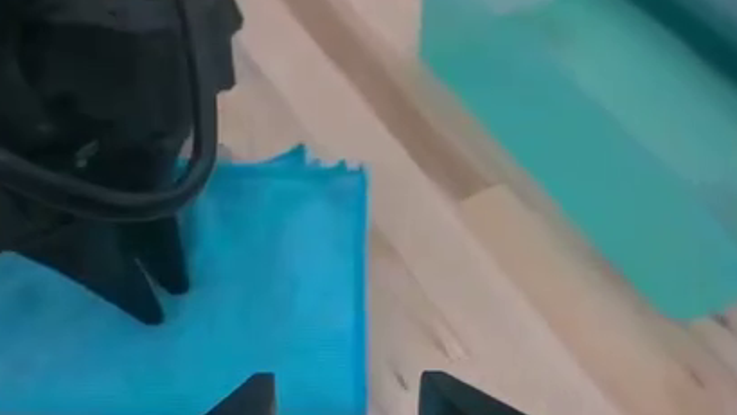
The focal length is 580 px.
Q: Say whether the arm needs to shift left or right to align with the blue cloth near (27, 353).
A: left
Q: How far must you still advance to be level with the blue cloth near (27, 353), in centimeters?
A: 14.7 cm
